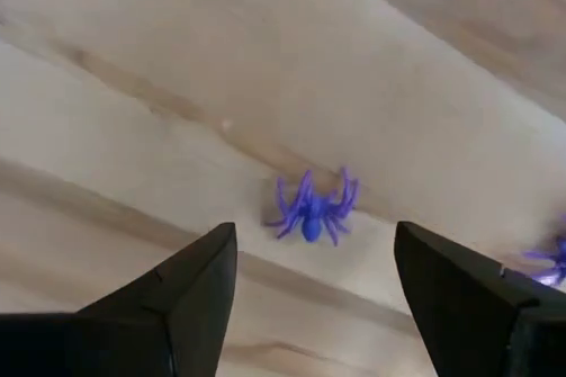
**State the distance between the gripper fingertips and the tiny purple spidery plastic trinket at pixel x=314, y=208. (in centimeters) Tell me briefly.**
The fingertips are 0.9 cm from the tiny purple spidery plastic trinket at pixel x=314, y=208.

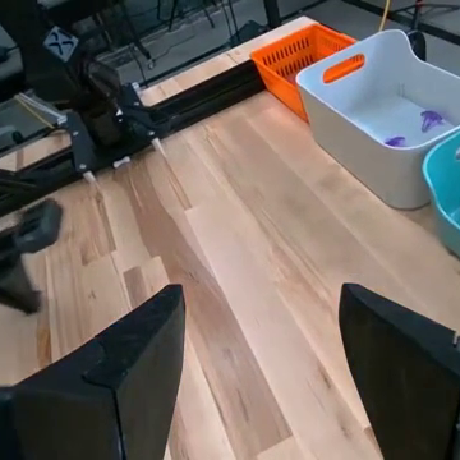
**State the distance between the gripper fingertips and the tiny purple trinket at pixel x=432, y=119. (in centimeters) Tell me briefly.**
The fingertips are 43.3 cm from the tiny purple trinket at pixel x=432, y=119.

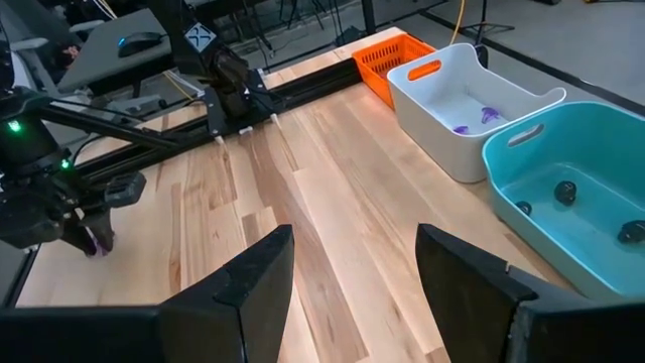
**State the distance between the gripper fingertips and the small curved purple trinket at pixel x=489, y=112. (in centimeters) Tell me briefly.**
The fingertips are 44.0 cm from the small curved purple trinket at pixel x=489, y=112.

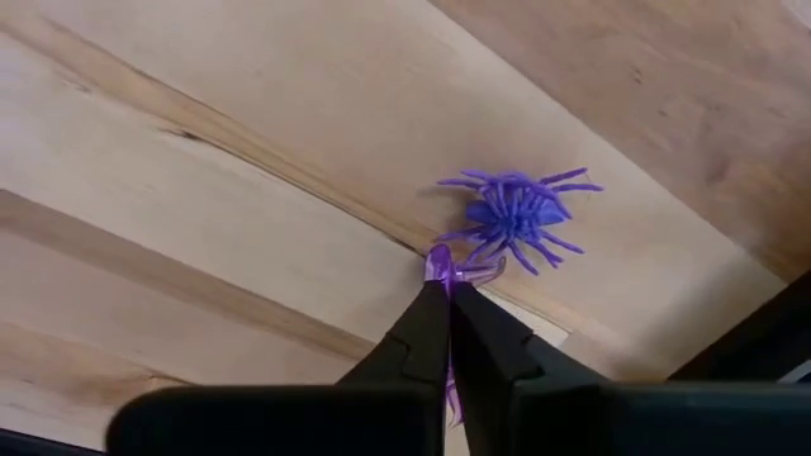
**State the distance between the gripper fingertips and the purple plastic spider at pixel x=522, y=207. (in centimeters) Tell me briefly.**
The fingertips are 3.0 cm from the purple plastic spider at pixel x=522, y=207.

